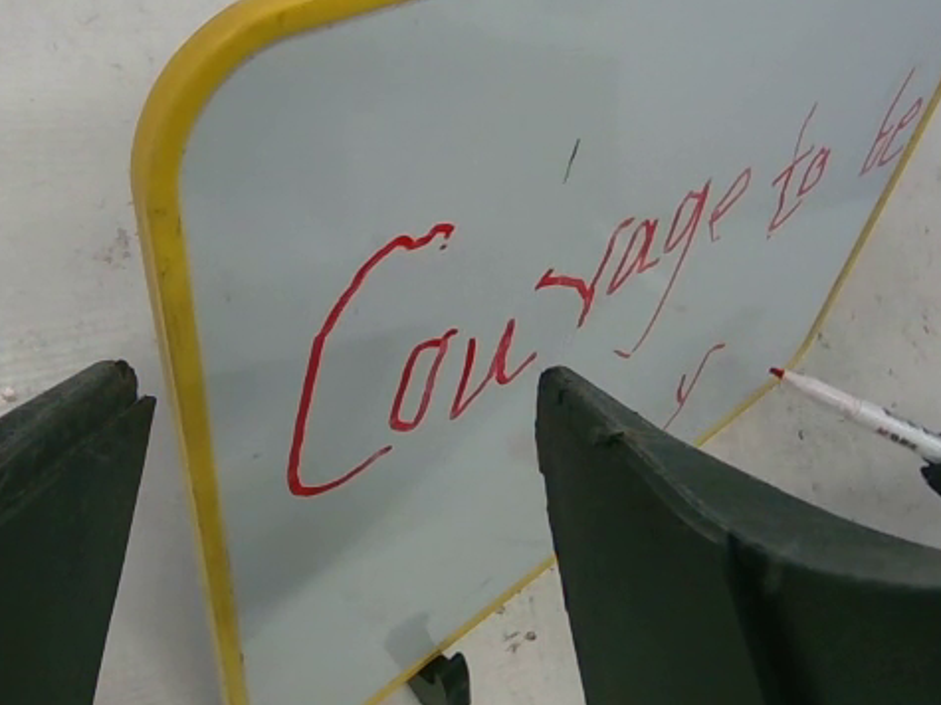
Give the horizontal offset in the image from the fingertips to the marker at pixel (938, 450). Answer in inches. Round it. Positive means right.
+9
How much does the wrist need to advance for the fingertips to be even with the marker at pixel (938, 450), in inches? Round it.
3
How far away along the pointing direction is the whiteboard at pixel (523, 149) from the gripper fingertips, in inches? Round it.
2
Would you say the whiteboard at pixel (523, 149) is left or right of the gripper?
right
